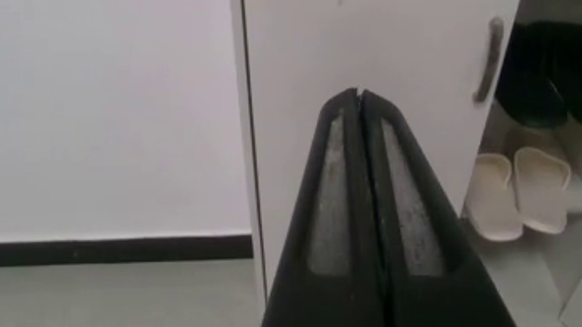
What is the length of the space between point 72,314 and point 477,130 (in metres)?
0.793

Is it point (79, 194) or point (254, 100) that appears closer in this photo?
point (254, 100)

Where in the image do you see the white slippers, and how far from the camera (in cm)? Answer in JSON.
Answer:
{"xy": [522, 192], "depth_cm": 74.2}

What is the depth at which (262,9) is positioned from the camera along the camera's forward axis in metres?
0.435

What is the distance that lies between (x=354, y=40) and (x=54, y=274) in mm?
826

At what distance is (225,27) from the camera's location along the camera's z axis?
2.426 feet

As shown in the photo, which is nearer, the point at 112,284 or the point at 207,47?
the point at 207,47

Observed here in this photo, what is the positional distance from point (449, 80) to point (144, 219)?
0.668 meters

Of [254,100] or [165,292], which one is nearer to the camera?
[254,100]

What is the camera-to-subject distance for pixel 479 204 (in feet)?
2.391

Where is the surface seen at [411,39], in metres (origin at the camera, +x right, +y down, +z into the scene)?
(0.103, -0.107, 0.461)

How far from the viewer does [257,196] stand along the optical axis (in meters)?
0.579

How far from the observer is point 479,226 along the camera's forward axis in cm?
70.0

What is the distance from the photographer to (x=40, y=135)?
86.0 cm

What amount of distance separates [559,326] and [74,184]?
2.634 ft

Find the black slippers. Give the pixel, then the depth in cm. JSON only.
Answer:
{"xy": [567, 92], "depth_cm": 59.5}

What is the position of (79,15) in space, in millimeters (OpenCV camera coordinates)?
(-279, -195, 726)

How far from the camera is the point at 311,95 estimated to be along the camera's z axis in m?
0.496

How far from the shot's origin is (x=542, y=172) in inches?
29.87
